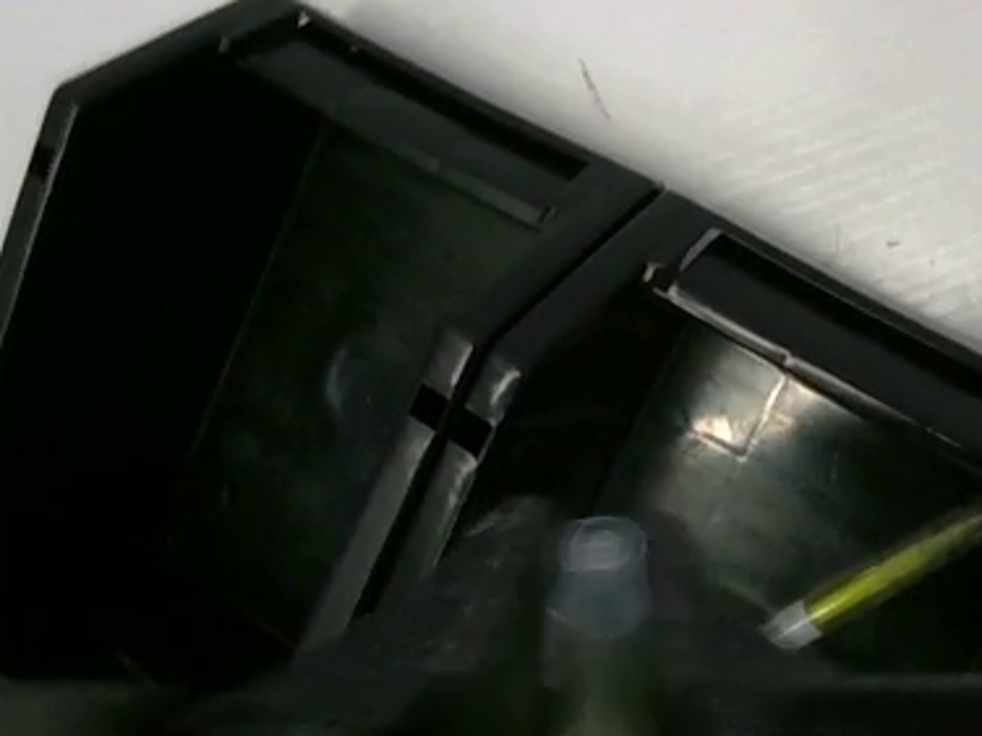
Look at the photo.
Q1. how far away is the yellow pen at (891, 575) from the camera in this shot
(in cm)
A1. around 23.6 cm

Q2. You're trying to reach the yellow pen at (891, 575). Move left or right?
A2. right

